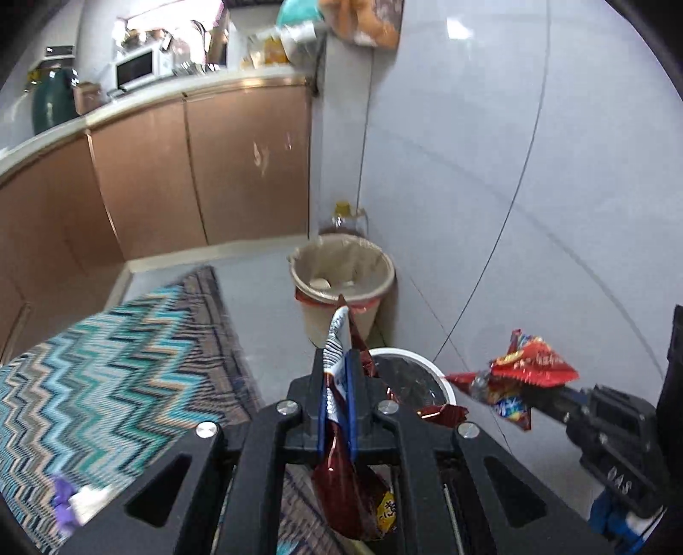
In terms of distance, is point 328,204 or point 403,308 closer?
point 403,308

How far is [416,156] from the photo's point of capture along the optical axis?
0.510 metres

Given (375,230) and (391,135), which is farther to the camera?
(375,230)

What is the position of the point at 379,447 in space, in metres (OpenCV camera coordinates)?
(0.012, 0.047, 0.066)

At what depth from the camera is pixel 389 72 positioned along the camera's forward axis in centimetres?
50.6

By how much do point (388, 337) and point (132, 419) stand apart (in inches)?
29.04

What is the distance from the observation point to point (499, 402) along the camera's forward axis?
142 mm

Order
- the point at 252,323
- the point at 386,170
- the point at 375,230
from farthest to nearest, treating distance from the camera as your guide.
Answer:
the point at 252,323
the point at 375,230
the point at 386,170

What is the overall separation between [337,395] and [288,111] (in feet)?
3.168

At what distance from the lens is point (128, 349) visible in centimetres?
23.7

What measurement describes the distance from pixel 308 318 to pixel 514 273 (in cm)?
55.0

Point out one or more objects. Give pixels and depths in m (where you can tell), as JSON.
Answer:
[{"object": "thin bag", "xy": [342, 278], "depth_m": 0.855}, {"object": "white striped panel", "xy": [334, 346], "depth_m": 0.118}, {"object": "teal zigzag-patterned rug", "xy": [107, 362]}]

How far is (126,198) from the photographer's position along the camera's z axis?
765mm

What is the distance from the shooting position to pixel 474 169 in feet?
1.173

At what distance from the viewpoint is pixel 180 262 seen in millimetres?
1053

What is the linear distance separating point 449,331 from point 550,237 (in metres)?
0.297

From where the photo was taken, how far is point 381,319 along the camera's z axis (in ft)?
2.806

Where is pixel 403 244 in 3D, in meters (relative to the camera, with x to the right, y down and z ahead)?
(0.165, -0.107, 0.643)
